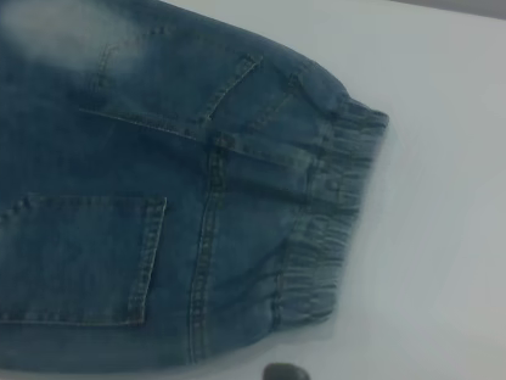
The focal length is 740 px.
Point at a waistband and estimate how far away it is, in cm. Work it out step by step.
Pixel: (321, 246)
Opposite edges: (304, 210), (353, 225)
Span in pixels = sqrt((353 - 304)^2 + (225 - 210)^2) = 51 px
Actual span ≈ 3.8 cm
Depth = focal length * actual span / span in pixels = 740 * 3.8 / 51 = 55.1 cm
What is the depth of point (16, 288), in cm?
51.0
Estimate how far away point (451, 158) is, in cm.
60.8
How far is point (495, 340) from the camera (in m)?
0.504
